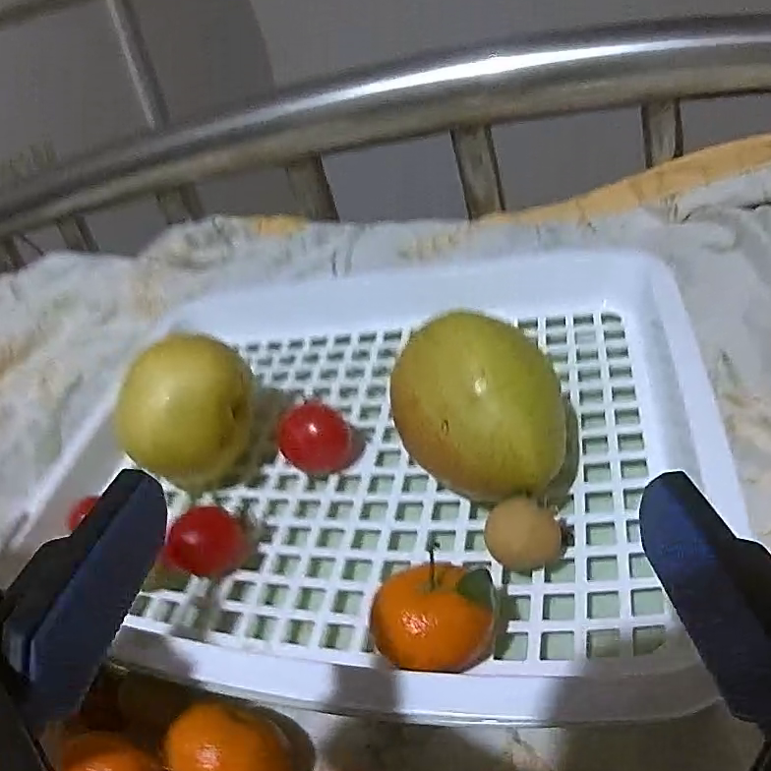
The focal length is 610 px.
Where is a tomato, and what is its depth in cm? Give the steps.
Position in the image: (311, 437)
Opposite edges: (291, 409), (339, 469)
Size in the image = √((339 - 291)² + (469 - 409)²) = 77 px
True size ≈ 3.5 cm
Depth = focal length · true size / size in the image = 610 · 3.5 / 77 = 27.7 cm
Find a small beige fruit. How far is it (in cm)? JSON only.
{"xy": [524, 534], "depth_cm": 19.4}
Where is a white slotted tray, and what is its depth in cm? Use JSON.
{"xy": [589, 645], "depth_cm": 17.1}
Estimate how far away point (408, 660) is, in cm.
16.2
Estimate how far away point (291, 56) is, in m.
1.478
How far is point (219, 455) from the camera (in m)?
0.260
